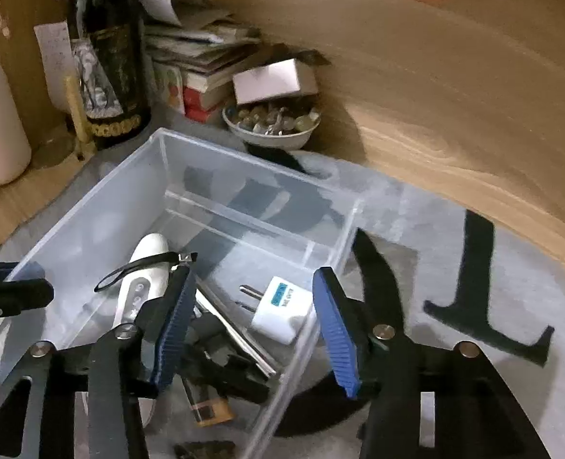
The real-world distance between the adapter at (282, 308) and the rod at (236, 332) is approximately 35 millimetres.
The real-world distance between the bin at (261, 167) and the spot at pixel (307, 444) is approximately 182 millimetres.
The real-world distance between the spot at pixel (196, 209) and the spot at pixel (437, 123) is approximately 268 millimetres.
The real-world distance between the spot at pixel (218, 276) and the spot at pixel (350, 113) is approximately 241 millimetres.
